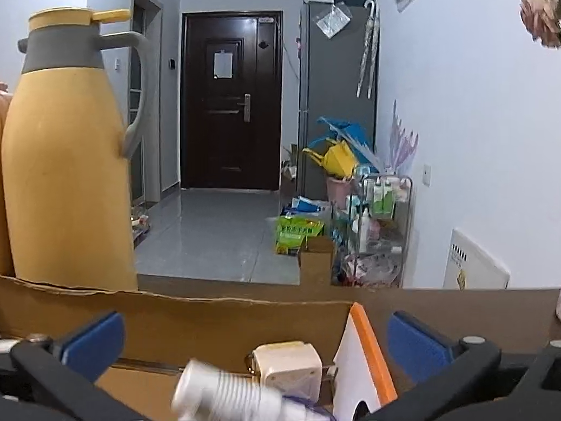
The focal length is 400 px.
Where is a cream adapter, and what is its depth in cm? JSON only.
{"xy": [288, 367], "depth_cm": 25.0}
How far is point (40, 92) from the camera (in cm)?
33.1
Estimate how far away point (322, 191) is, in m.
2.880
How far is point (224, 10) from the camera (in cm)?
415.9
